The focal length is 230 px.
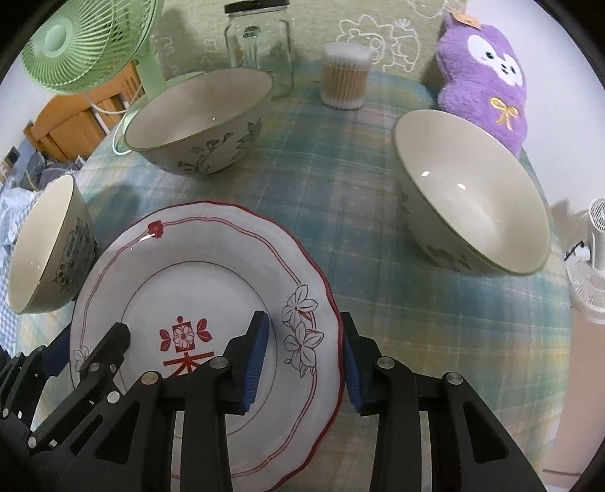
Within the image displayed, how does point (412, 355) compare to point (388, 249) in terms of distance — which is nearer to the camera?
point (412, 355)

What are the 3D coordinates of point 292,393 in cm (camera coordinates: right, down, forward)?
(-0.4, 6.6, 10.2)

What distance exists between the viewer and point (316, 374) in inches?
3.89

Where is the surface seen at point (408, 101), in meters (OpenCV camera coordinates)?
(0.149, -0.218, 0.241)

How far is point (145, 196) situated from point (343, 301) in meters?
0.201

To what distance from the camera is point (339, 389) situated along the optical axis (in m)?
0.092

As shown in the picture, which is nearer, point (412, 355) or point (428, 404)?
point (428, 404)

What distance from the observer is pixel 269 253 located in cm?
12.3

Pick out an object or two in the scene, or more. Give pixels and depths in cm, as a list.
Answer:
- desk (340,196): 17.4 cm

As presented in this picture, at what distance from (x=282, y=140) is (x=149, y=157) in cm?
12.5

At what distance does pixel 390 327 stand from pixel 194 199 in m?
0.179

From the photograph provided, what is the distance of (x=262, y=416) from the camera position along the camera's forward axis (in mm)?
104

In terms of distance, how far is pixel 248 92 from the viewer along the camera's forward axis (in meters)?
0.156

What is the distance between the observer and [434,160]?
0.441 feet

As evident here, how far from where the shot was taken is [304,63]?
0.897ft

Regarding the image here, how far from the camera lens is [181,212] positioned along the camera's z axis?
0.429 feet

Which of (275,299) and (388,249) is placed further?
(388,249)

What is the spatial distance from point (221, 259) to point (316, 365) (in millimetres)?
82
